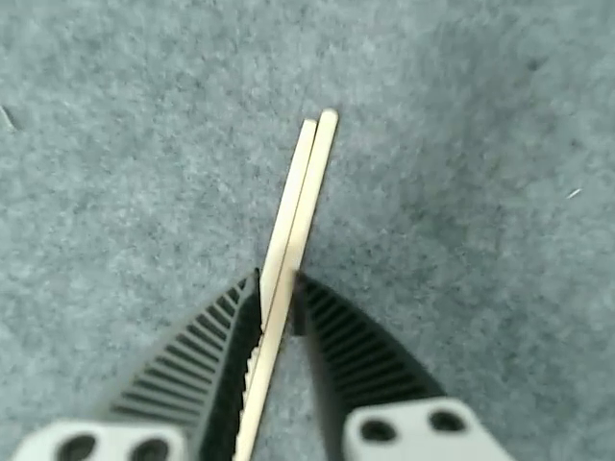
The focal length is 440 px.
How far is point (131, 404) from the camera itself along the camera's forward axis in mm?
82

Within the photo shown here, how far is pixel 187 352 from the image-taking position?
0.094m

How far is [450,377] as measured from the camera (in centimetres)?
16.7

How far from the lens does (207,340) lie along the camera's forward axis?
0.324 ft

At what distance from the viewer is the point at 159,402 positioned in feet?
0.274

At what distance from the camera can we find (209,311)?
107 millimetres
